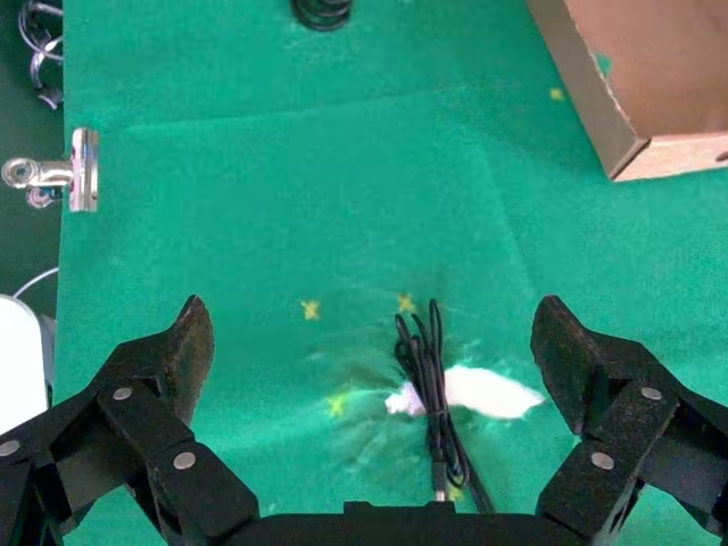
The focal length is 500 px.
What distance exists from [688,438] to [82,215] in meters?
0.39

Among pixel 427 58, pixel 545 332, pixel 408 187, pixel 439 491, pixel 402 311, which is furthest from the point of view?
pixel 427 58

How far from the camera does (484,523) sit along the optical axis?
6.8 cm

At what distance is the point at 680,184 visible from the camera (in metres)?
0.42

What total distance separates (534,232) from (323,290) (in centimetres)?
17.0

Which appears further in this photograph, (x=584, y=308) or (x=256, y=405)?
(x=584, y=308)

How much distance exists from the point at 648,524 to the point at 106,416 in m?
0.35

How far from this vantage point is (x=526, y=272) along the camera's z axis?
1.237 ft

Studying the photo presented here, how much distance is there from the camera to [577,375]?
12.3 cm

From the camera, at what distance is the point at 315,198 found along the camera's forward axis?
15.24 inches

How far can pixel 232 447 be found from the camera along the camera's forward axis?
1.025 ft

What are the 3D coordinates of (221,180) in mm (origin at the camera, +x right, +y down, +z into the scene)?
(-113, -73, 387)

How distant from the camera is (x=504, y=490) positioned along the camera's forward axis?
31.7cm

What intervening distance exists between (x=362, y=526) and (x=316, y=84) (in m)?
0.42

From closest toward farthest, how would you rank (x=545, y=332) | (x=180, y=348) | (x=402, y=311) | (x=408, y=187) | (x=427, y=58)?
(x=180, y=348) < (x=545, y=332) < (x=402, y=311) < (x=408, y=187) < (x=427, y=58)

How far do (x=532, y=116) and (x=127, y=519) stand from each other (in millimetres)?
431

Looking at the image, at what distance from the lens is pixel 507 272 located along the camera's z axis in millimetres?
376

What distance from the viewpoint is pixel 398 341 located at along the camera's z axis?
347mm

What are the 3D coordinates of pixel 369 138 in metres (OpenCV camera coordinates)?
(0.004, -0.112, 0.413)

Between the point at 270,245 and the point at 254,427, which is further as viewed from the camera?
the point at 270,245

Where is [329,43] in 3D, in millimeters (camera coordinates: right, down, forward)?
(-32, -208, 450)

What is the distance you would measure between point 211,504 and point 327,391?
26.3cm

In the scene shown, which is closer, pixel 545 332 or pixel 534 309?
pixel 545 332
